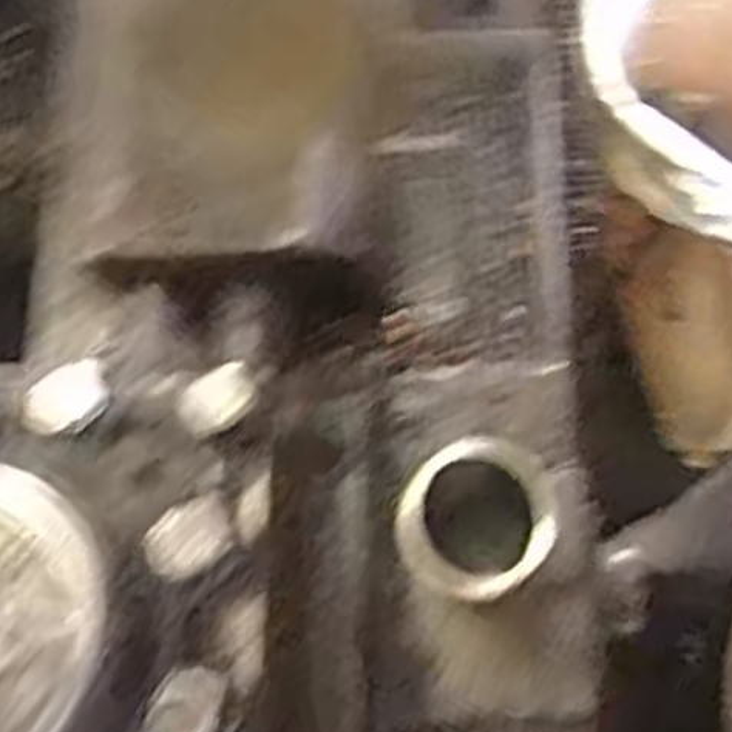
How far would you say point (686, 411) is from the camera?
1333mm

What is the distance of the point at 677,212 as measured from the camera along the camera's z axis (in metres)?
0.97

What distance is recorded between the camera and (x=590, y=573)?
1.730ft

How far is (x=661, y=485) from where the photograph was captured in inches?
56.87

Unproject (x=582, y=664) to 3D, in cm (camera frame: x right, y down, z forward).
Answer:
(9.2, 12.4, 52.9)

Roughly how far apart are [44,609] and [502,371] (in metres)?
0.27

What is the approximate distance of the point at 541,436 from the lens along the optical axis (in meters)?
0.55

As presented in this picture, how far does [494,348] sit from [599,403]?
907 millimetres

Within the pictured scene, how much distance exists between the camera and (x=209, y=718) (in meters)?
0.34

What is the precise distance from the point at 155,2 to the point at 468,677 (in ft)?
1.01

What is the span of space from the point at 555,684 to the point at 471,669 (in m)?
0.04

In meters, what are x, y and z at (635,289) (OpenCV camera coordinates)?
(0.290, -0.081, 1.293)

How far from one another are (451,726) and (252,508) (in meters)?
0.19

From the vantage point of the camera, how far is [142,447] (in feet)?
1.28

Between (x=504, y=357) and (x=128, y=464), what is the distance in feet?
0.74

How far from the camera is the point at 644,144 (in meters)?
0.95

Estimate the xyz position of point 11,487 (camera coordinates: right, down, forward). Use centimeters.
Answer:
(-9.4, 3.1, 35.3)

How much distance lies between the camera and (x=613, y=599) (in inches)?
20.77
